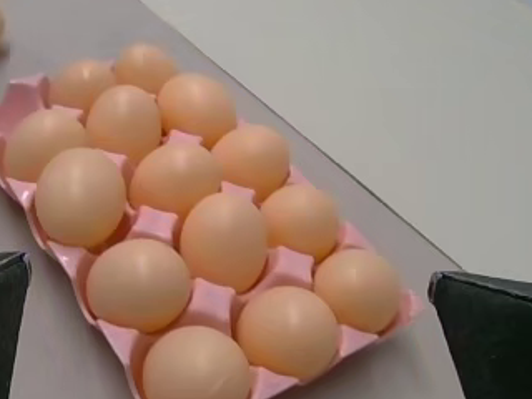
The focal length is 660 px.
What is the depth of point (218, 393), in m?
0.228
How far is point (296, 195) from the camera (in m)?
0.305
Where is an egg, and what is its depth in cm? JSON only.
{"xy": [286, 326], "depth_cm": 25.2}
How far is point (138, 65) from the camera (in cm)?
37.3
